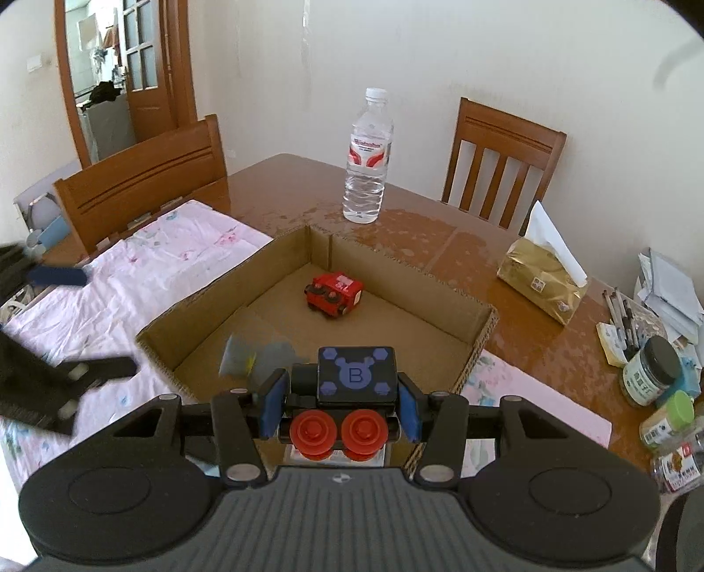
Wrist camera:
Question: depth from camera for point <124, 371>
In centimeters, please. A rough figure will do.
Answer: 16 centimetres.

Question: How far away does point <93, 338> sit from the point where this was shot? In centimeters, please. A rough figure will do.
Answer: 33 centimetres.

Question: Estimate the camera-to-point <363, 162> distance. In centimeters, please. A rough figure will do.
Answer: 45 centimetres.

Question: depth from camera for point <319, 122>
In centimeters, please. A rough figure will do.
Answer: 136 centimetres.

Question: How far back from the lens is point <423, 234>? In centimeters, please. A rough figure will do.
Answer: 52 centimetres.

